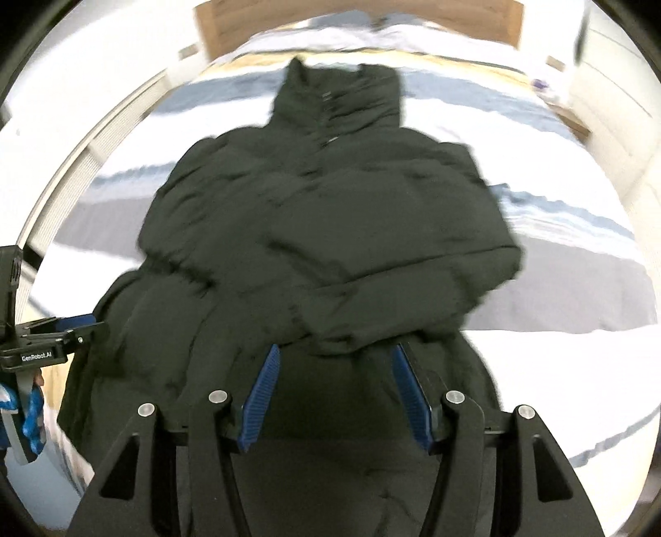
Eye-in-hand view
The z-distance from the camera to the spot at pixel 325,381 is 0.191 m.
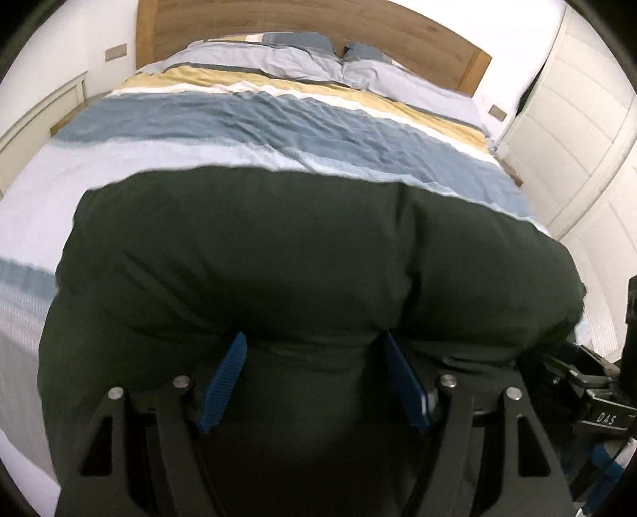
The z-distance from the camera to the spot at pixel 326,296 is 0.098 m.
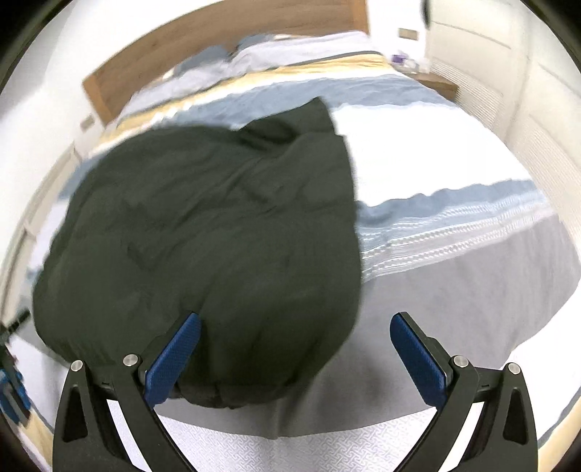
The z-distance from the camera to the spot at pixel 224,154 is 0.223 m.
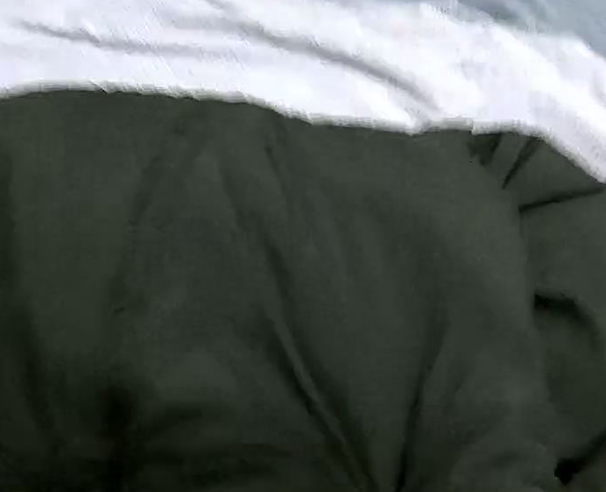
The z-distance from the camera to the spot at pixel 447,356 is 0.116 m.
